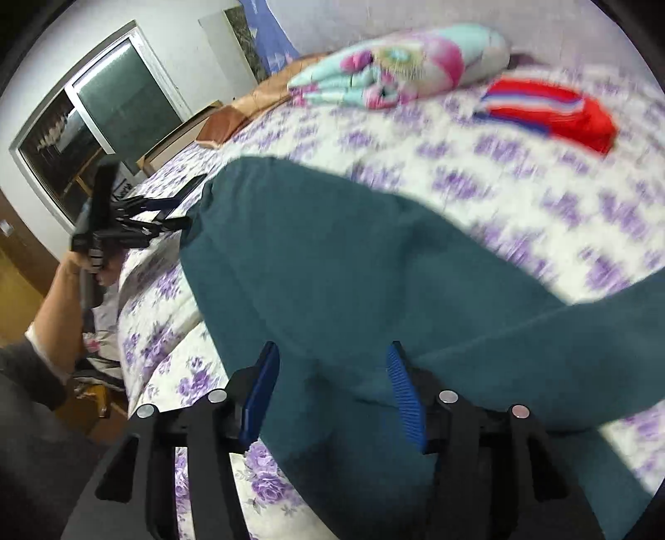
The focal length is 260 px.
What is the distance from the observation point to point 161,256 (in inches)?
12.55

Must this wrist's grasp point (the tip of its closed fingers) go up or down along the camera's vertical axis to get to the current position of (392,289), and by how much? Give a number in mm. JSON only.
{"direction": "up", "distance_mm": 32}

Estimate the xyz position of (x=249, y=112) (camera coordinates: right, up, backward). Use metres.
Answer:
(-0.244, 0.493, -0.591)

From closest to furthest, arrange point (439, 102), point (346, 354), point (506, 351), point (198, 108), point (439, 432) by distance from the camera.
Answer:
point (439, 432) < point (506, 351) < point (346, 354) < point (439, 102) < point (198, 108)

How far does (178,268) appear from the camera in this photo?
0.272 meters

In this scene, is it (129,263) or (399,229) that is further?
(129,263)

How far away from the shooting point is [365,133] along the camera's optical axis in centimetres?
30.5

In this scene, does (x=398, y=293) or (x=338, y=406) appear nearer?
(x=338, y=406)

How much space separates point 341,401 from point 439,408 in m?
0.076

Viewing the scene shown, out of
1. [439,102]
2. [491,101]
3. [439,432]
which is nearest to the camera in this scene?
[439,432]

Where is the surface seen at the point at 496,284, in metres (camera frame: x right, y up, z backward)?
(0.105, -0.001, -0.143)

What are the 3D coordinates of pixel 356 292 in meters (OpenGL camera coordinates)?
(0.015, -0.006, -0.178)

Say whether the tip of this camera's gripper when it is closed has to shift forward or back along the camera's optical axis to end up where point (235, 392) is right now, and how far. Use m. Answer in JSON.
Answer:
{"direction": "back", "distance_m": 0.052}

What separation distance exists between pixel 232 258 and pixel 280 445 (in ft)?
0.588

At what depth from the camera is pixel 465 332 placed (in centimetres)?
13.3

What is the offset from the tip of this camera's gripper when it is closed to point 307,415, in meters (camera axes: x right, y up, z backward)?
(-0.017, -0.041, -0.005)

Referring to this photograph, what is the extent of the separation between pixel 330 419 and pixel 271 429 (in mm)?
40

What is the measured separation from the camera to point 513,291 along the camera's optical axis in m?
0.135

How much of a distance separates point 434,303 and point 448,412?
0.310 ft

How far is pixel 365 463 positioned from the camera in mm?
109

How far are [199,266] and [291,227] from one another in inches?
4.42

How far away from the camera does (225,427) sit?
63mm

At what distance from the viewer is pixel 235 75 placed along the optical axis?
1166mm

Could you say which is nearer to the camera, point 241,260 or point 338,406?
point 338,406

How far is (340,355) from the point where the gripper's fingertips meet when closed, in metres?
0.024

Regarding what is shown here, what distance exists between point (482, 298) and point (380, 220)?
110 millimetres

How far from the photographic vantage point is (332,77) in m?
0.408
